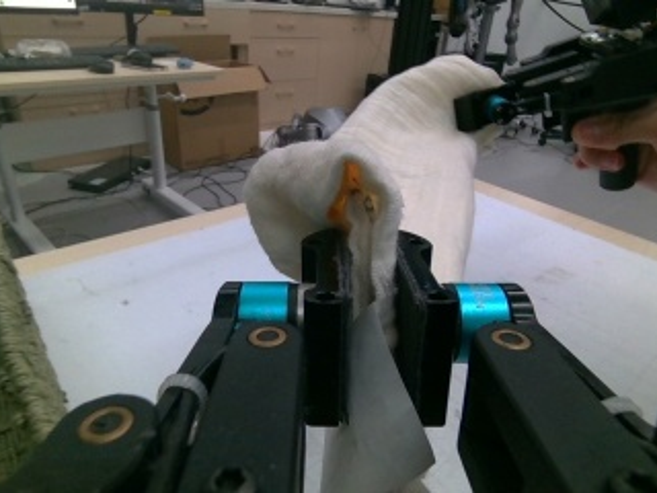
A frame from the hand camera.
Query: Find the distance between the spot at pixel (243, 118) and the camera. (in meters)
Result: 2.63
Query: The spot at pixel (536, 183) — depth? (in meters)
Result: 2.85
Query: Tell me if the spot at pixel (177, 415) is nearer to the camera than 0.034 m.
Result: no
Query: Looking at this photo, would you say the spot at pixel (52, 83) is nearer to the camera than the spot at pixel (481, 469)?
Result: no
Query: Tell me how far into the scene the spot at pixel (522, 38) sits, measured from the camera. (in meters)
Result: 4.09
